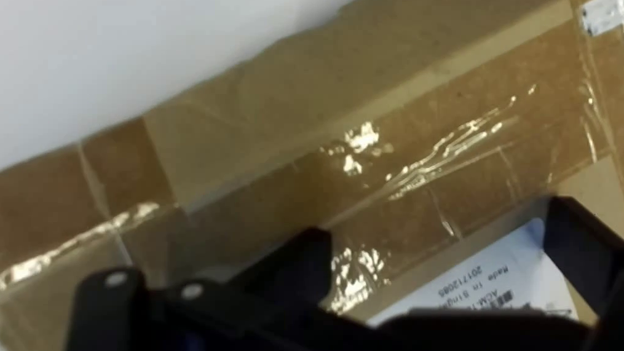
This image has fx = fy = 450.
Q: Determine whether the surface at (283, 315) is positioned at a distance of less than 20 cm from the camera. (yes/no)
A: yes
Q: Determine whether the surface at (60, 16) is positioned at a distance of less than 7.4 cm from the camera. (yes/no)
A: no
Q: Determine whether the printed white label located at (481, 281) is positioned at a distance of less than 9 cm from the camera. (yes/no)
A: no
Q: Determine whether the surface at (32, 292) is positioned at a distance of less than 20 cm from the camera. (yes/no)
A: yes
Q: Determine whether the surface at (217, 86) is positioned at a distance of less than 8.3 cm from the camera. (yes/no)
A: no
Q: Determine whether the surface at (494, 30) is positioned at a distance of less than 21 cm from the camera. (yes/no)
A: yes
